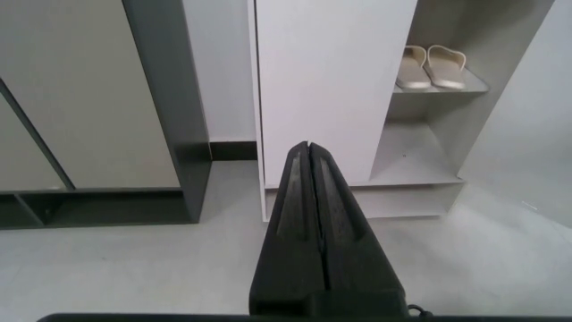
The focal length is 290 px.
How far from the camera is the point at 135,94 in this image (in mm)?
495

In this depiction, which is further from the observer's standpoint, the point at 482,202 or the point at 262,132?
the point at 482,202

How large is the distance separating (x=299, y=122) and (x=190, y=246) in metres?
0.401

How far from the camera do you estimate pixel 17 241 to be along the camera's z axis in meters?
0.694

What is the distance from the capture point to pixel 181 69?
633 millimetres

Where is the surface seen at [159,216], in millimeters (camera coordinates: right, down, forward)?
(-309, 126, 720)

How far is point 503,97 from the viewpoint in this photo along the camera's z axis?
0.538 m

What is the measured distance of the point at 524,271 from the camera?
675 mm

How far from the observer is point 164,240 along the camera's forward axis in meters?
0.704

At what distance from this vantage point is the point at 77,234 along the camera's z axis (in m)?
0.708

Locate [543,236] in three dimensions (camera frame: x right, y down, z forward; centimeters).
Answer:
(65.6, 18.2, 73.3)

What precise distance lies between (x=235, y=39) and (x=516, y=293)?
33.70 inches

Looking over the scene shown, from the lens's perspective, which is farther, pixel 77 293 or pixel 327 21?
pixel 77 293

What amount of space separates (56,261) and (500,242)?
1058 mm

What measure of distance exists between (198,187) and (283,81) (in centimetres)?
39.4

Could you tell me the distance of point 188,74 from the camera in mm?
677

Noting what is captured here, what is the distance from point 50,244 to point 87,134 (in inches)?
13.50

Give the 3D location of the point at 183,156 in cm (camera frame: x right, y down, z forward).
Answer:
(-22.2, -1.9, 64.1)

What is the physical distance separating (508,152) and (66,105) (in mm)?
829

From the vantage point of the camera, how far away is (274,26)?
1.400ft

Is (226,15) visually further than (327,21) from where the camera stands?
Yes
